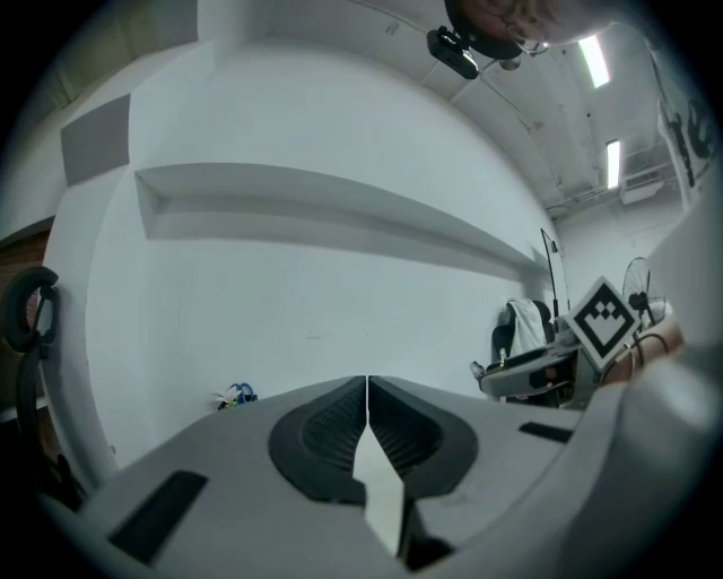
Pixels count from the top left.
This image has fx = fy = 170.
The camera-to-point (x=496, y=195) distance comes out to 91.2 cm.
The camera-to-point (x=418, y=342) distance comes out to 65.2 cm.
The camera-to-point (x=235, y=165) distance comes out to 32.6 cm.
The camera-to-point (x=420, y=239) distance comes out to 75.3 cm.
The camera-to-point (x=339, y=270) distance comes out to 56.9 cm.
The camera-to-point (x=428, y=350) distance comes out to 66.7 cm.
